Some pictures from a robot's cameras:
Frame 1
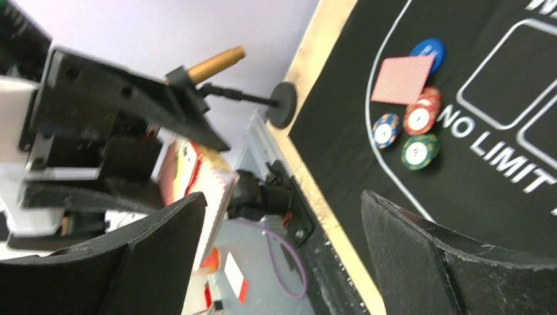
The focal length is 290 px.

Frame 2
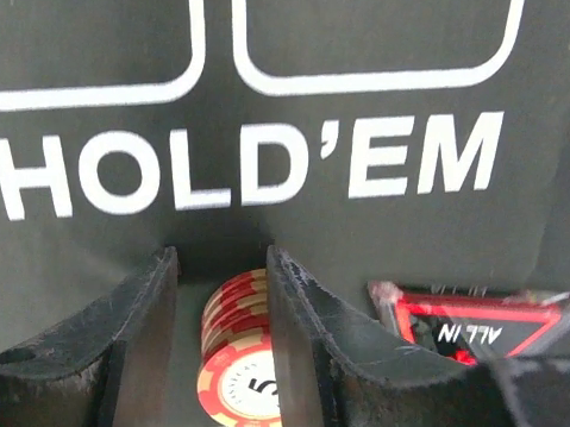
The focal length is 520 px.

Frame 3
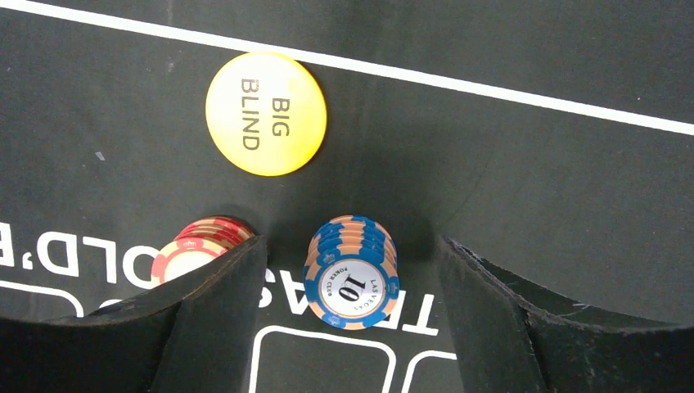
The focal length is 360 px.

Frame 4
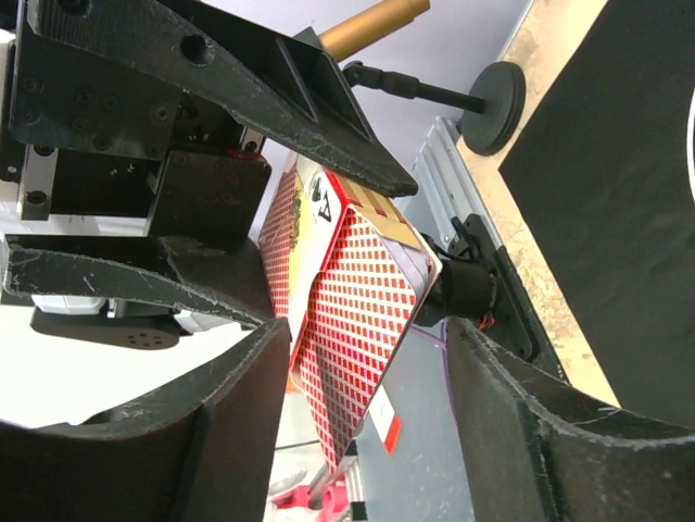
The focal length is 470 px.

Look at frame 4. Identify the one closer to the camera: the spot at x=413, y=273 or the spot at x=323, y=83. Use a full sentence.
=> Between the spot at x=413, y=273 and the spot at x=323, y=83, the one closer to the camera is the spot at x=413, y=273.
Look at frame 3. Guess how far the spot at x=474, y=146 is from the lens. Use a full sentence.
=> Along the camera's viewing axis, the spot at x=474, y=146 is 14.8 centimetres out.
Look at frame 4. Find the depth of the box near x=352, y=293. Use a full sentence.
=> The camera sees the box near x=352, y=293 at a depth of 13.0 centimetres.
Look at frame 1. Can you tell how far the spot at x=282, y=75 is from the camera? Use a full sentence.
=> The scene depth at the spot at x=282, y=75 is 73.7 centimetres.
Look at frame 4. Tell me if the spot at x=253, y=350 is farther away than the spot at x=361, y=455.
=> nope
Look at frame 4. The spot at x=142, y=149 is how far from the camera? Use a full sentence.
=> Along the camera's viewing axis, the spot at x=142, y=149 is 18.0 centimetres out.
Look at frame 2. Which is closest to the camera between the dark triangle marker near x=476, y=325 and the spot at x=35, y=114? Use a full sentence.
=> Of the dark triangle marker near x=476, y=325 and the spot at x=35, y=114, nearest the camera position is the spot at x=35, y=114.
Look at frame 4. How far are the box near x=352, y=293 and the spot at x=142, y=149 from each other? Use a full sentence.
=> The distance from the box near x=352, y=293 to the spot at x=142, y=149 is 10.5 centimetres.
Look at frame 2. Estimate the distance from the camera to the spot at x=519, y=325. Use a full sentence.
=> Seen from the camera, the spot at x=519, y=325 lies at a depth of 17.6 centimetres.
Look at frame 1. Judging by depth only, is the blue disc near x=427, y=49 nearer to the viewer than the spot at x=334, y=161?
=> yep
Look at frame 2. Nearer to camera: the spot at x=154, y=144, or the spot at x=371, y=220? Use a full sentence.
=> Of the spot at x=154, y=144 and the spot at x=371, y=220, the camera is closer to the spot at x=154, y=144.
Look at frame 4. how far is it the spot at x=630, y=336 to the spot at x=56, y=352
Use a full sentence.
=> Taking depth into account, the spot at x=630, y=336 and the spot at x=56, y=352 are 283.4 centimetres apart.
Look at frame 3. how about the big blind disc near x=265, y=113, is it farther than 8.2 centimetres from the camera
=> yep
